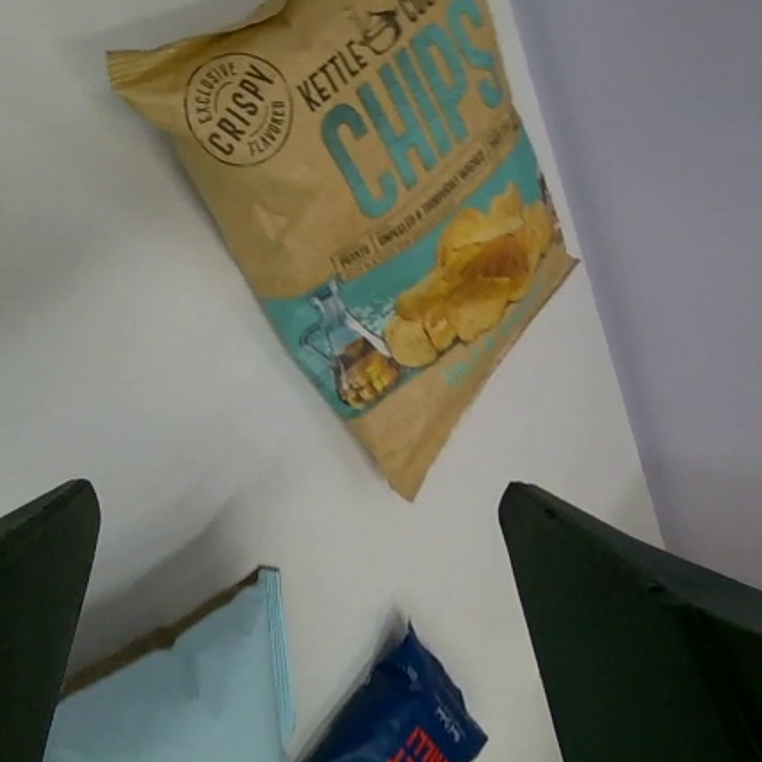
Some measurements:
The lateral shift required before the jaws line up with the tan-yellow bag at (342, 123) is 0.5 inches right.
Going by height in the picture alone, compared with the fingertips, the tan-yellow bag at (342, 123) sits higher.
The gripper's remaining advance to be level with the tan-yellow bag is 8.3 inches.
